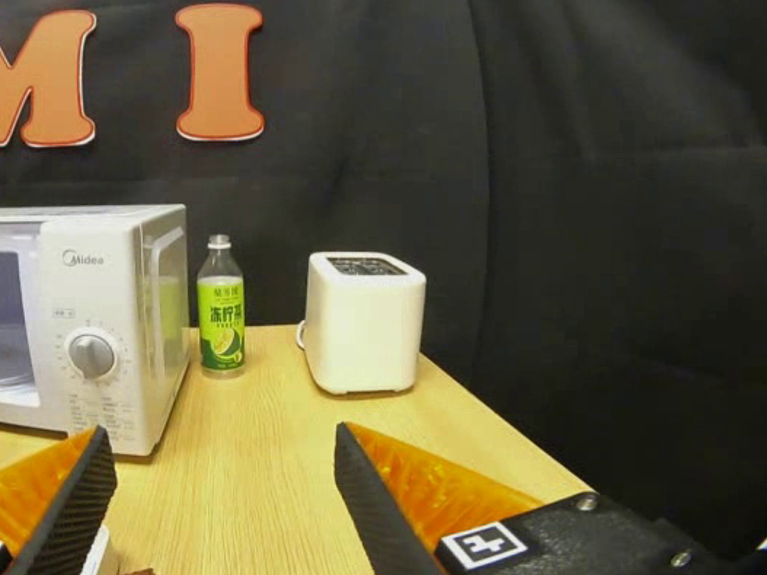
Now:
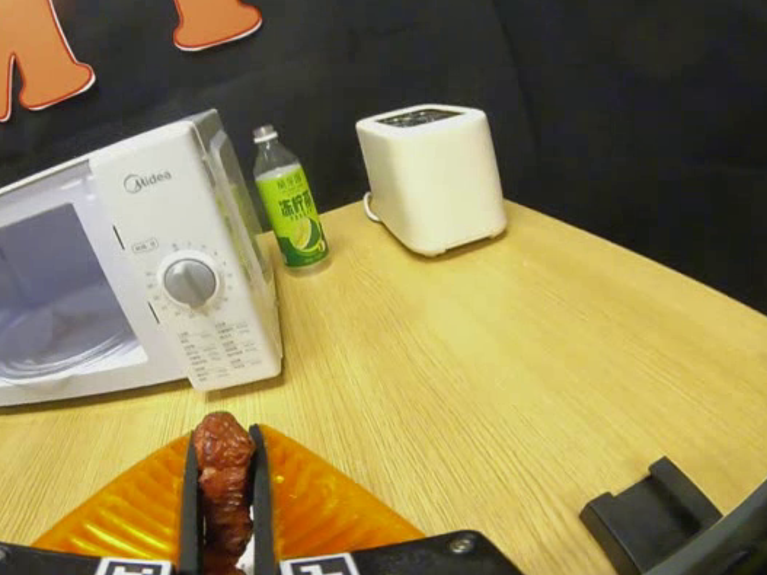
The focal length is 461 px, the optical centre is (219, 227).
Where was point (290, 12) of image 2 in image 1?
[292, 127]
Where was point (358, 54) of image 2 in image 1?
[340, 182]
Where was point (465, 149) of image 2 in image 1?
[395, 306]
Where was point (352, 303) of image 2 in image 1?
[243, 414]
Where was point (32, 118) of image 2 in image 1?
[26, 153]
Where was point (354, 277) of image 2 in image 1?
[256, 392]
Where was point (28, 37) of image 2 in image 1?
[50, 75]
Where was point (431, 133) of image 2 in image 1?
[369, 285]
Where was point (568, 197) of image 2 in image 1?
[494, 365]
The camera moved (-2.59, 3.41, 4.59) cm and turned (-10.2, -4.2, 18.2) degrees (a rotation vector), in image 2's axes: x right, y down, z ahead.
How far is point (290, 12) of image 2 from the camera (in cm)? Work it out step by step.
Same point in image 1: (292, 127)
Lens distortion: too large to triangulate
Depth by eye ≈ 72.9 cm
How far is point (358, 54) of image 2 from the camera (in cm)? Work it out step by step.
Same point in image 1: (340, 182)
Lens distortion: too large to triangulate
Depth by eye ≈ 75.1 cm
